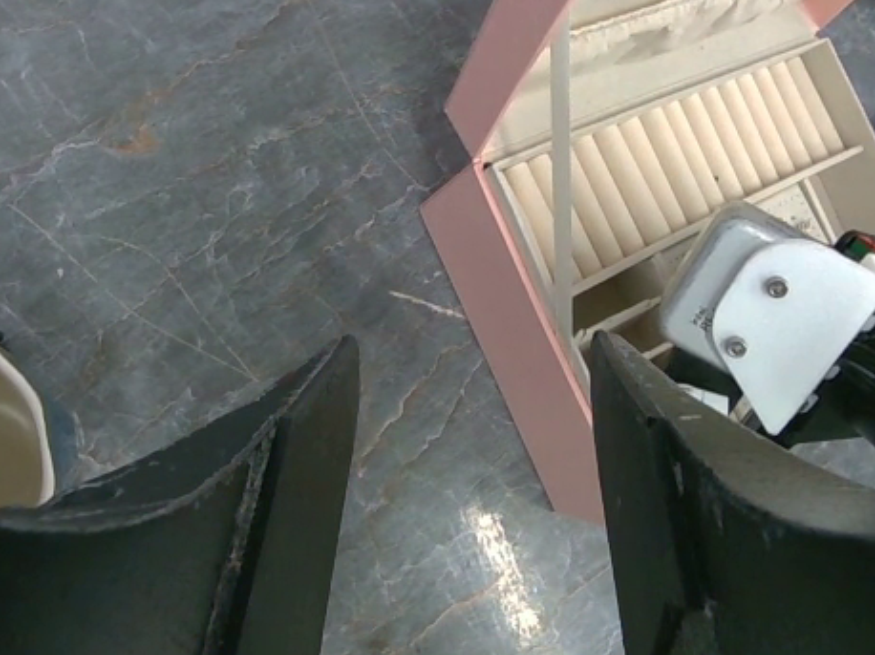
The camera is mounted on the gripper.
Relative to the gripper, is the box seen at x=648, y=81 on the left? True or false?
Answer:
false
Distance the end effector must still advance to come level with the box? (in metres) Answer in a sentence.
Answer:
I'd say 0.211m.
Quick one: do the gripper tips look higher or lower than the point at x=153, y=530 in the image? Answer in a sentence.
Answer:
In the image, the gripper tips appear higher than the point at x=153, y=530.
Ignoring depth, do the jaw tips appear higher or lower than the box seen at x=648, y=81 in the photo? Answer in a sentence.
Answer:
The jaw tips are lower in the photo.
